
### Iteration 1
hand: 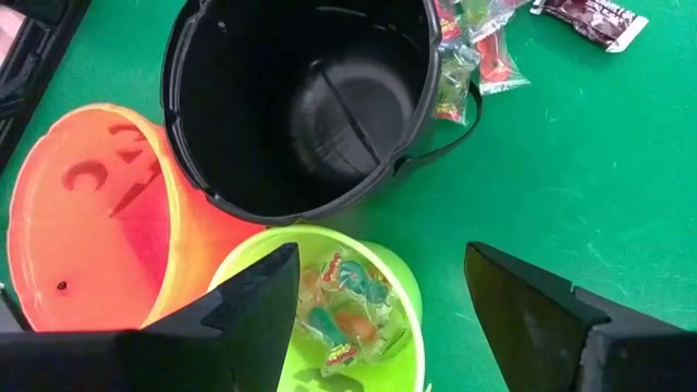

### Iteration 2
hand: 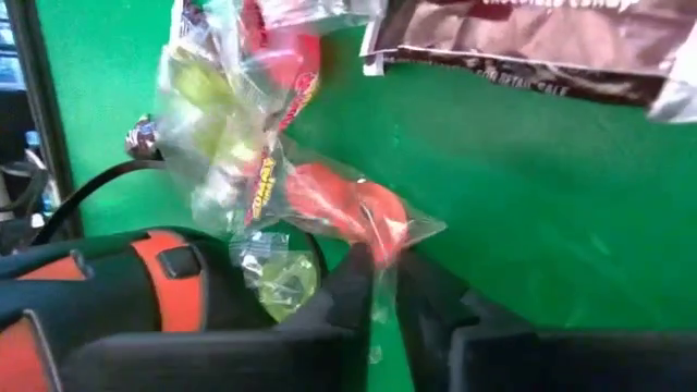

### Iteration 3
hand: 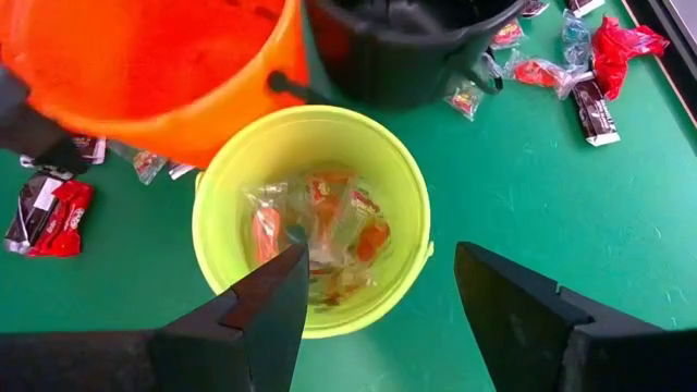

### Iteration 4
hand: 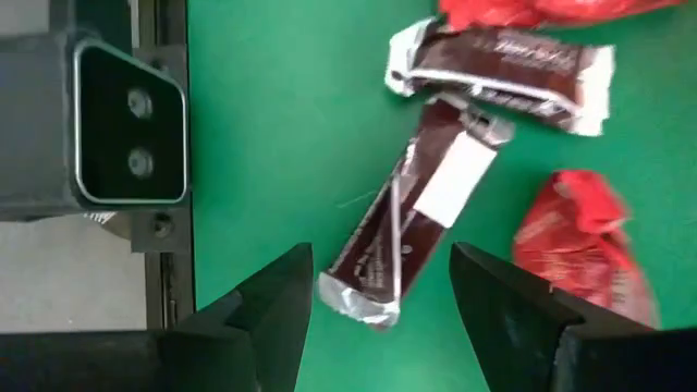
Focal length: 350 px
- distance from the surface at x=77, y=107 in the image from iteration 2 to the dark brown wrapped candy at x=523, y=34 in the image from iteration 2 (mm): 420
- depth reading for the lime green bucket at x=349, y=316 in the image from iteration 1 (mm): 293
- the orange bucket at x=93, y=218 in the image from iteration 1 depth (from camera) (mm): 324
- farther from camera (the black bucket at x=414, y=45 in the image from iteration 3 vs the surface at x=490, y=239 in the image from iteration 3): surface at x=490, y=239 in the image from iteration 3
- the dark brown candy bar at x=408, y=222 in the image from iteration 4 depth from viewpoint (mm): 120
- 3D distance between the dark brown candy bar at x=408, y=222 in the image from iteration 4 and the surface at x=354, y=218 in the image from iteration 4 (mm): 22
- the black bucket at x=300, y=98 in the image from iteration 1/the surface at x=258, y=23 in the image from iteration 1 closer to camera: surface at x=258, y=23 in the image from iteration 1
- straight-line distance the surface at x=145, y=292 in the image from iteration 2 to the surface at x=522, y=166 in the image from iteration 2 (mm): 125
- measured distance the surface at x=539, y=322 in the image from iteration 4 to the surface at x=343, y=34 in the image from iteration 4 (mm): 115
